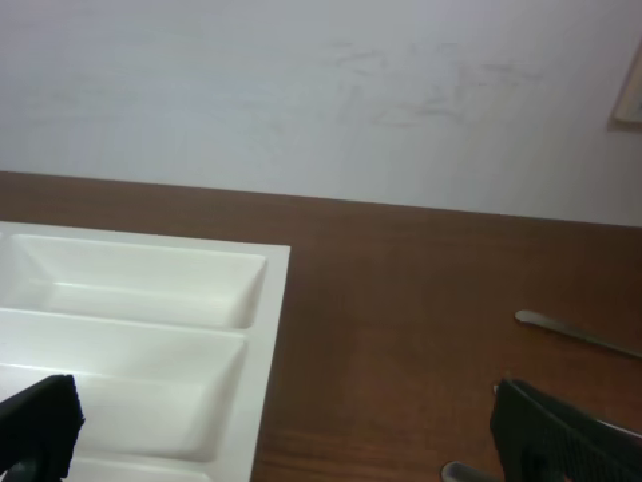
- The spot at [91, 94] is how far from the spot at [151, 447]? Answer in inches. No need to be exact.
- 20 inches
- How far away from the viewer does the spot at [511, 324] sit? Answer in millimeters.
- 409 millimeters
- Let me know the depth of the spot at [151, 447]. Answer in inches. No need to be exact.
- 10 inches
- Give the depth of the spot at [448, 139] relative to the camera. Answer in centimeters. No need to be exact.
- 58 centimeters
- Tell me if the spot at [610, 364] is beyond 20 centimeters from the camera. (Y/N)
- Y
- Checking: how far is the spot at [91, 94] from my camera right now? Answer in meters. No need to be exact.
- 0.57 meters
